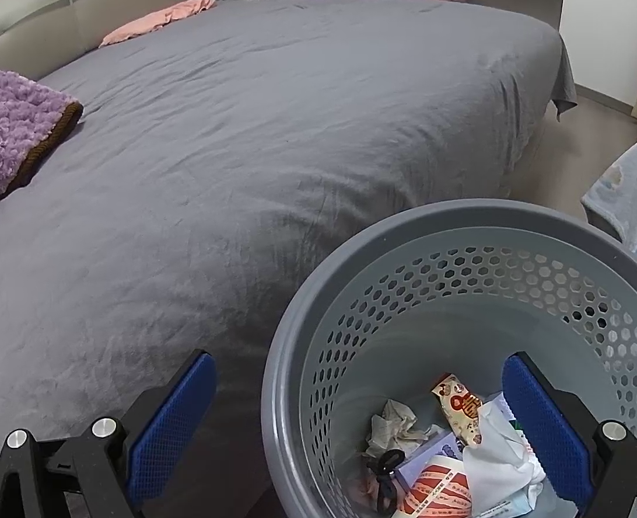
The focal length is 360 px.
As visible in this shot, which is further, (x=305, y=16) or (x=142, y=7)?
(x=142, y=7)

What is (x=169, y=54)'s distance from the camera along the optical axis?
28.07 inches

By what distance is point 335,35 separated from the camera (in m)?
0.593

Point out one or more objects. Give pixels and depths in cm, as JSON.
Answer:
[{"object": "grey cover", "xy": [255, 125], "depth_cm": 33.1}, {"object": "pink pillow", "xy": [156, 20], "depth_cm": 142.6}, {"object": "grey perforated bin", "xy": [482, 236], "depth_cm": 24.7}]

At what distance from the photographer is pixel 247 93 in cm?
39.5

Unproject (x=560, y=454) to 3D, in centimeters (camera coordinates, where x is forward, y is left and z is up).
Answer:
(6.4, -5.9, -5.0)

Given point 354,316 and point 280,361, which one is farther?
point 354,316

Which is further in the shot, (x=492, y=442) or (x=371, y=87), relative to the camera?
(x=371, y=87)

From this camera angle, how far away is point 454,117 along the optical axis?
0.384m

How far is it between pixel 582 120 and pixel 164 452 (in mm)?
1963

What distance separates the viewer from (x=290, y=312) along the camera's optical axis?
0.194 meters

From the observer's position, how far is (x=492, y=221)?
0.783ft

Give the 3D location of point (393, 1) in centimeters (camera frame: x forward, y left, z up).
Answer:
(96.9, -22.8, 87.6)

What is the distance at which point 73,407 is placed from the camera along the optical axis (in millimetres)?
169

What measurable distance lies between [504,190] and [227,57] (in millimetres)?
591

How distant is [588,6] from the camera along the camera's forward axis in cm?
111.4

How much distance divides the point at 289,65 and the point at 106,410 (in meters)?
0.474

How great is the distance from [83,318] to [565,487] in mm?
256
